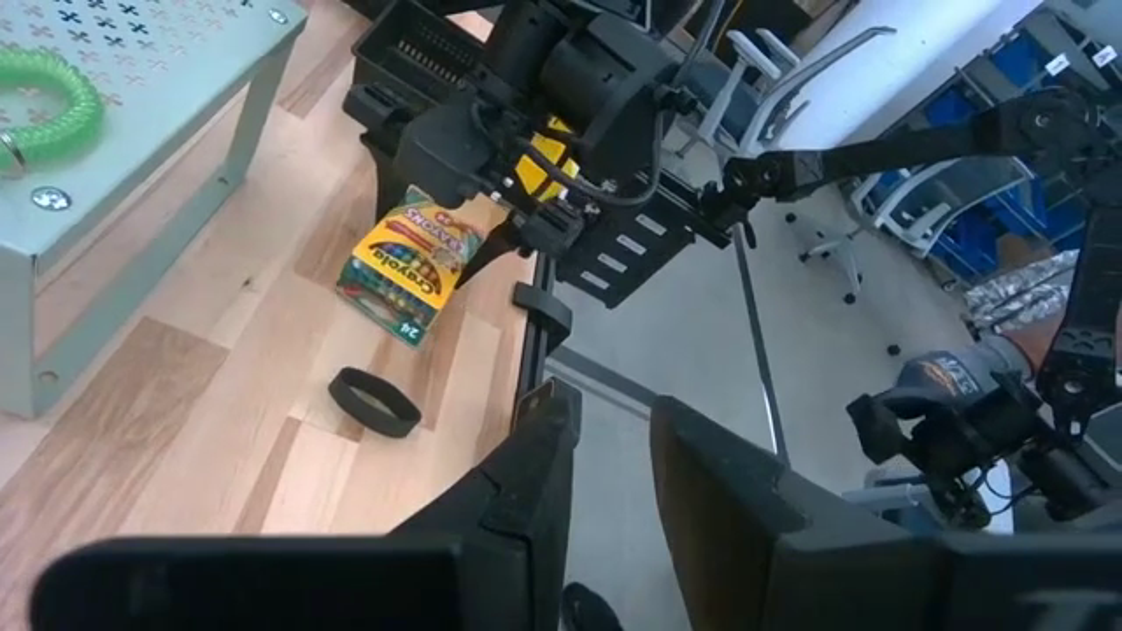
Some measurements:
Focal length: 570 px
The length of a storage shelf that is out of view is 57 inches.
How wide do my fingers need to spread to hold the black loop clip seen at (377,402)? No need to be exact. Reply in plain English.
I'd put it at 0.03 m.
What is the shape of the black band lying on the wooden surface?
The black band is shaped like a ring.
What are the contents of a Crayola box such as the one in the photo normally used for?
They are normally used for drawing and colouring.
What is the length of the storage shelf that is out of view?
The storage shelf that is out of view is 57 inches long.
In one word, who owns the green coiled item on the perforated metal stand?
Unknown
